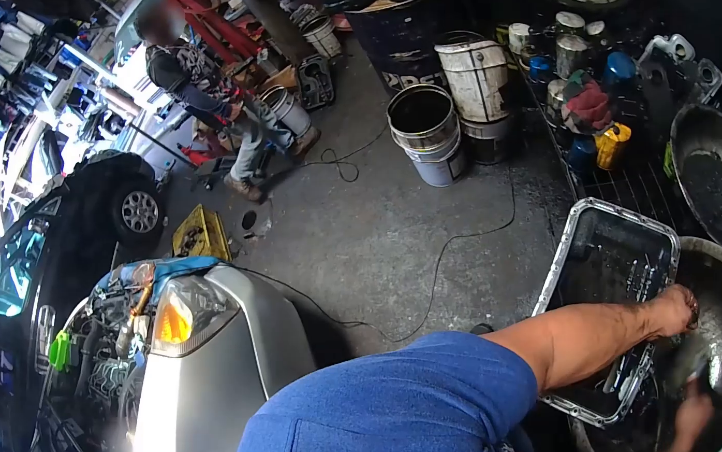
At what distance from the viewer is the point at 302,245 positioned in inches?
75.00

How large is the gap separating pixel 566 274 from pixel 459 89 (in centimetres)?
91.6

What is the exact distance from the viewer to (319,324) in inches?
63.99

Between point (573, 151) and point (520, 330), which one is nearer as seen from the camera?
point (520, 330)

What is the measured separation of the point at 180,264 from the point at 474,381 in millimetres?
1151

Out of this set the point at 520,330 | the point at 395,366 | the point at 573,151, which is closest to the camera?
the point at 395,366

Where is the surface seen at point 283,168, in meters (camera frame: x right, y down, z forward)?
(-0.563, -0.424, 2.254)

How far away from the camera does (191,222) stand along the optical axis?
230.5 centimetres

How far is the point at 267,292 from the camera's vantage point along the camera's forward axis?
3.479 feet

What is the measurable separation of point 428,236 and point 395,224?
0.676 ft

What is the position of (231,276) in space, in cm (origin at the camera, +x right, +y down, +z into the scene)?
(-45.7, 17.1, 104.6)

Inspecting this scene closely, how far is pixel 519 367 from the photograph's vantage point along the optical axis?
22.2 cm

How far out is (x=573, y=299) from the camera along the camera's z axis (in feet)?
1.69

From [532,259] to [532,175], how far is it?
1.402 ft

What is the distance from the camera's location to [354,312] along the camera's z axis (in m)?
1.58

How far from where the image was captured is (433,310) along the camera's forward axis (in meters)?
1.43

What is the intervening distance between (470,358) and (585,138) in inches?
29.83

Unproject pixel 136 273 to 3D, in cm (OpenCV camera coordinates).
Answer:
(-90.2, 17.8, 104.1)

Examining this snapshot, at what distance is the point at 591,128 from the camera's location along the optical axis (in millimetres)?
613

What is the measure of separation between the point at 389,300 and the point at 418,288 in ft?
0.52

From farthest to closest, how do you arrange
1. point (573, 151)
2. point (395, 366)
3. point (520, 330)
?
1. point (573, 151)
2. point (520, 330)
3. point (395, 366)
